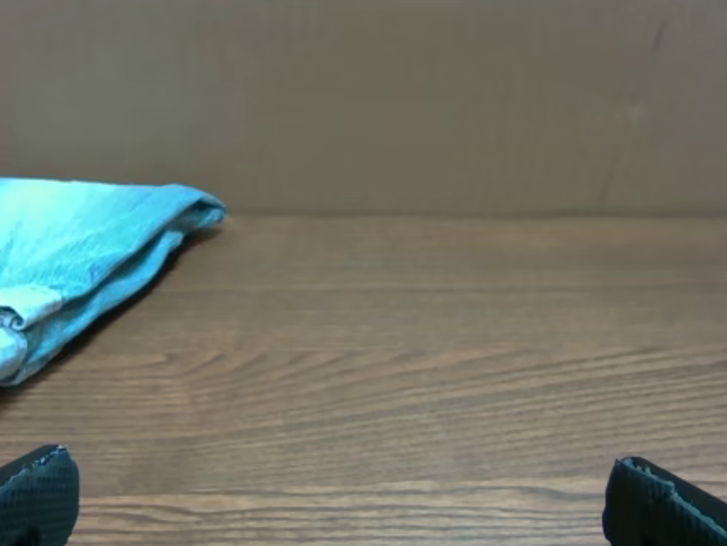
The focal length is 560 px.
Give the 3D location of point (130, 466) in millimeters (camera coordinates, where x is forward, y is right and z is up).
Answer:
(301, -129, -107)

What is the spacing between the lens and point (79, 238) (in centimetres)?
44.0

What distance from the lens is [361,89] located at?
0.553 meters

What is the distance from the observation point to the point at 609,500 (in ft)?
0.313

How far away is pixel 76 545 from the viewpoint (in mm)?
258

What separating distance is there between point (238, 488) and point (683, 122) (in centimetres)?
59.3

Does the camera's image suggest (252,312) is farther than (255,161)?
No

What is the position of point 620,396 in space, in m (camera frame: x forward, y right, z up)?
(0.381, 0.174, -0.084)

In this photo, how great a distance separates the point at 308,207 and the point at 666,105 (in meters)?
0.398

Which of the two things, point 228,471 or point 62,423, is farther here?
point 62,423

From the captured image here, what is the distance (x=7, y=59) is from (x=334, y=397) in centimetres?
44.5

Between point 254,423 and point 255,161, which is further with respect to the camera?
point 255,161

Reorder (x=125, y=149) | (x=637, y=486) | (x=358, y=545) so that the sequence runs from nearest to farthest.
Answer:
(x=637, y=486) < (x=358, y=545) < (x=125, y=149)

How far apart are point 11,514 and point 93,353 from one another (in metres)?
0.343

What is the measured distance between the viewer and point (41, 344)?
1.132 feet

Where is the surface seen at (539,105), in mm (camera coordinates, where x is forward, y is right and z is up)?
(583, 182, 174)

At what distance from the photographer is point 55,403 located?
0.339 meters

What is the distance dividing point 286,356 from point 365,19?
32.4 cm

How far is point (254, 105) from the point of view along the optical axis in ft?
1.810

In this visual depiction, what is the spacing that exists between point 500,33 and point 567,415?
367mm

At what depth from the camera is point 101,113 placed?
54.1 cm

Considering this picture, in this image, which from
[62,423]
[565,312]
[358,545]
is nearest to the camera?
[358,545]

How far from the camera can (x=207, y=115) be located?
55.3cm
